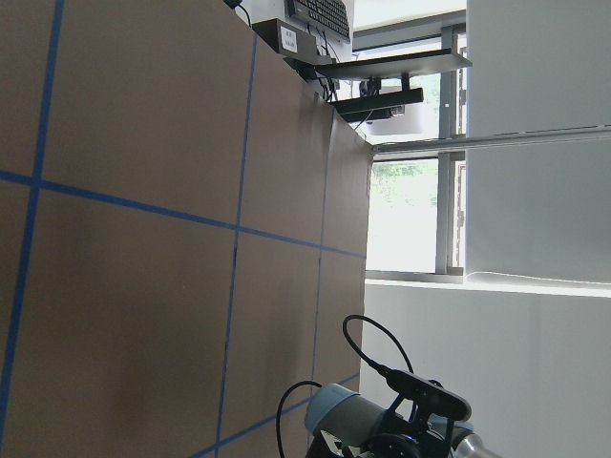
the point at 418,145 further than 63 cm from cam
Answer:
Yep.
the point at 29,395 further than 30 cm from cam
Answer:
Yep.
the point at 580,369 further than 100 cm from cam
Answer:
Yep.
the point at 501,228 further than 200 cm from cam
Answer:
Yep.
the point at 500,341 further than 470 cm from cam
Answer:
Nope.
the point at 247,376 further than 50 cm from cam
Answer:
Yep.
